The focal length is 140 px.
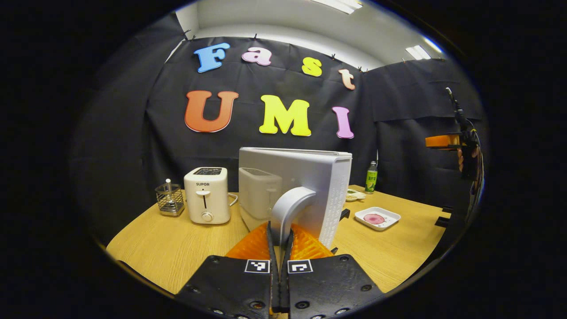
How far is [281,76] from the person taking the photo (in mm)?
804

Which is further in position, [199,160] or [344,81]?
[344,81]

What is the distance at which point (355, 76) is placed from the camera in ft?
3.384

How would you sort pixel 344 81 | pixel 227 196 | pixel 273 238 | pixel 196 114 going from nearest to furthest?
pixel 273 238 < pixel 227 196 < pixel 196 114 < pixel 344 81

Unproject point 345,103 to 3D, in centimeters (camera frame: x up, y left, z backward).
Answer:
(53.8, -52.1, -97.2)

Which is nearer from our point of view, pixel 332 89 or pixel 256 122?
pixel 256 122

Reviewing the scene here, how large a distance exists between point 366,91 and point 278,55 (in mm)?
928

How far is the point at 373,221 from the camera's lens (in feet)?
1.137

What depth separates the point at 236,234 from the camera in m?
0.297

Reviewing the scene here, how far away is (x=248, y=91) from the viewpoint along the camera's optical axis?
2.426 ft

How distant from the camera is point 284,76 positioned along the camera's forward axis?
809 mm

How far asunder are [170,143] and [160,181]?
0.247 metres

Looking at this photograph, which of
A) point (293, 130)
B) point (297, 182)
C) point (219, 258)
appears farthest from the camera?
point (293, 130)

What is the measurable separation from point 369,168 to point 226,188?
0.711m

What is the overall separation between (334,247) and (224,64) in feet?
3.714

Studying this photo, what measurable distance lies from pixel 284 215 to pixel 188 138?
73.0 cm

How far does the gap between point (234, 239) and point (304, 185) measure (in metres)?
0.265

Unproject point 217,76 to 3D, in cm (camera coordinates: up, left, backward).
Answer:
(59.0, 38.6, -65.3)

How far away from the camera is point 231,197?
0.552m

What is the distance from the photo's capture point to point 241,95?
725mm

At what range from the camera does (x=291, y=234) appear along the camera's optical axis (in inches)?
4.28

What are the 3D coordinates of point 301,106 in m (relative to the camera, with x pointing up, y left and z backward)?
(0.411, -0.135, -0.863)

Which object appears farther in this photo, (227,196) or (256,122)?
(256,122)
